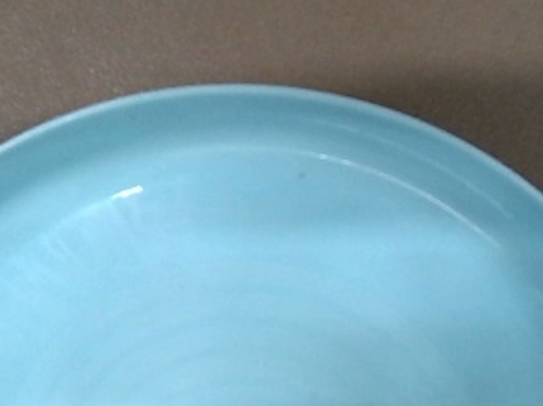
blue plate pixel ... (239, 262)
